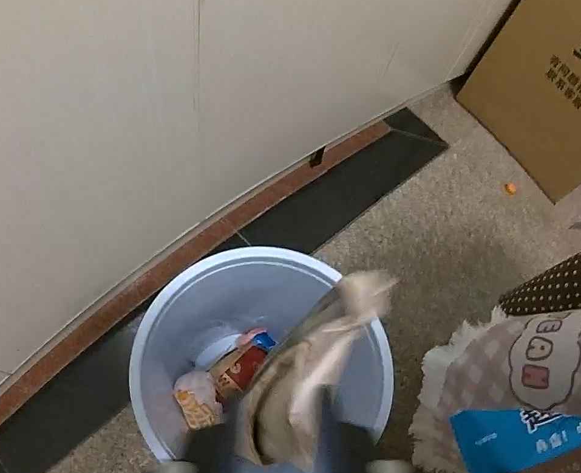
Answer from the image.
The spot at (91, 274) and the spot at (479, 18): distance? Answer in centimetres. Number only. 92.2
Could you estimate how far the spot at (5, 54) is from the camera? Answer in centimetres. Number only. 16.3
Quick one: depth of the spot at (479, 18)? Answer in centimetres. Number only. 67.6
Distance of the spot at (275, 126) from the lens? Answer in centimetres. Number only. 51.5
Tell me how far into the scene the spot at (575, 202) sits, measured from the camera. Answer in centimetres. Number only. 95.7
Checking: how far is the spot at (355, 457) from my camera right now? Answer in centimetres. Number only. 7.8
